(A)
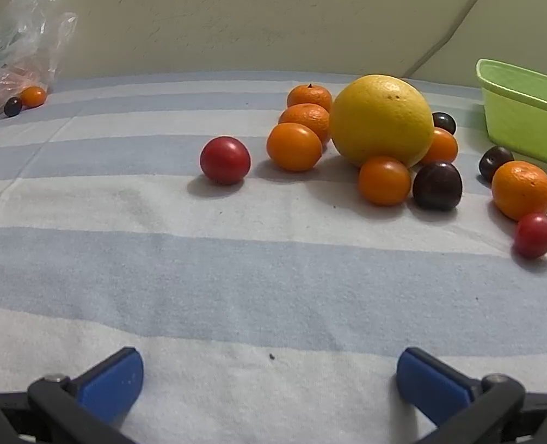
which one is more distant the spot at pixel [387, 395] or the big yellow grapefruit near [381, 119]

The big yellow grapefruit near [381, 119]

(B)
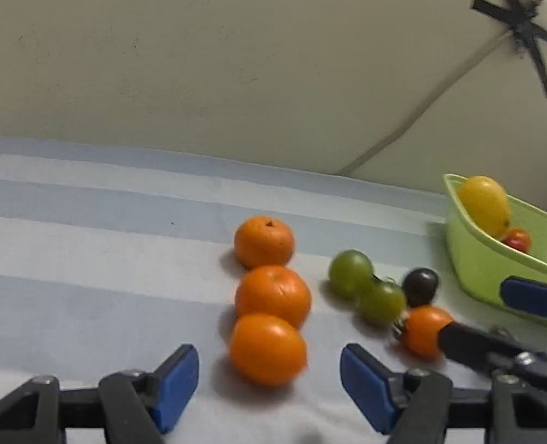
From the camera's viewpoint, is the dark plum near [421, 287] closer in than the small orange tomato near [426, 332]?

No

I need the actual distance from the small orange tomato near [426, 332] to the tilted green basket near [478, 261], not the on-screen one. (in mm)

98 mm

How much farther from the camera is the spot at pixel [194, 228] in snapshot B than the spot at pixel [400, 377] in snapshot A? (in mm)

145 mm

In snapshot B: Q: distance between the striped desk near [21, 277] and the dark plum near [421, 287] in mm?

242 mm

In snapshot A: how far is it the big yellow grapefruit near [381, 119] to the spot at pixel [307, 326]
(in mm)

124 mm

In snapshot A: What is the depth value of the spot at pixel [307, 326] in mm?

160 mm

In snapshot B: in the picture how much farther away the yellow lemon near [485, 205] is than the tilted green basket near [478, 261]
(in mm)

67 mm

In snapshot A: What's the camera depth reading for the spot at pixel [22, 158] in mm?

296 mm

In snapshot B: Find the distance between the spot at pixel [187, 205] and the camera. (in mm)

306 mm

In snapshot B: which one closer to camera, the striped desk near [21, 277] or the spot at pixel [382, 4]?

The striped desk near [21, 277]

